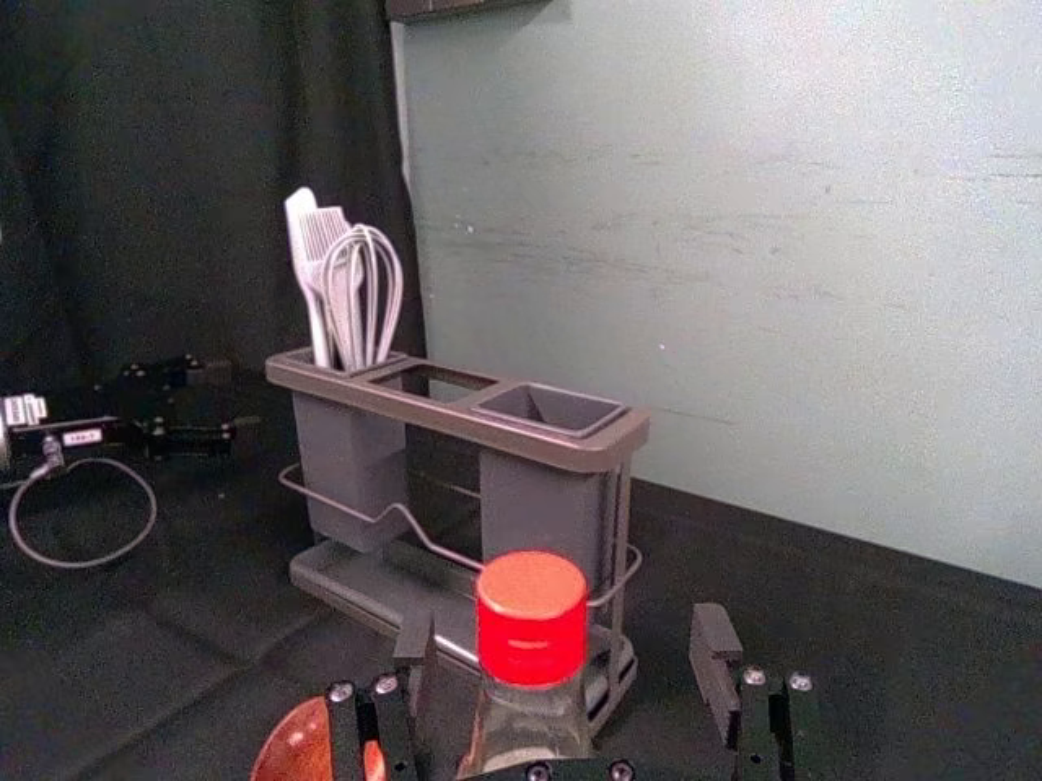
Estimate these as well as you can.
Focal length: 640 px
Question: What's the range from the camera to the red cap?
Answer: About 16 cm.

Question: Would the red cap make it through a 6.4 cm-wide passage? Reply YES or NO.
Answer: YES.

